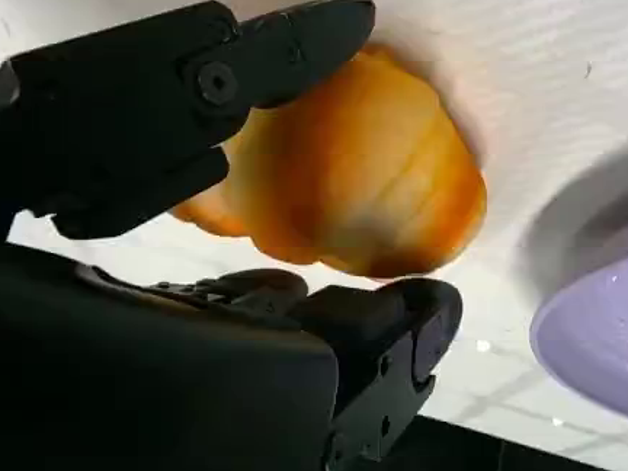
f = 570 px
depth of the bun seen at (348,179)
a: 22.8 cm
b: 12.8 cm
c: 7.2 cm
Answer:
b: 12.8 cm
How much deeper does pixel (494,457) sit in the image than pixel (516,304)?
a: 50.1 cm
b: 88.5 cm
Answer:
a: 50.1 cm
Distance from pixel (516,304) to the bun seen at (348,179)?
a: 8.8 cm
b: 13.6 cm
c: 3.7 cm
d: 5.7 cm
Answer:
b: 13.6 cm
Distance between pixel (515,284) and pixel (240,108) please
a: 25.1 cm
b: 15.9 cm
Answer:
b: 15.9 cm
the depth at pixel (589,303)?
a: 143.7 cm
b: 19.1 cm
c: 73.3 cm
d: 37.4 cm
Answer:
b: 19.1 cm
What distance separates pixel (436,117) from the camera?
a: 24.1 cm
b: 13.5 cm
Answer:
b: 13.5 cm
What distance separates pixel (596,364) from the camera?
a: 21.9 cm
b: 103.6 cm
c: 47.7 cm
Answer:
a: 21.9 cm
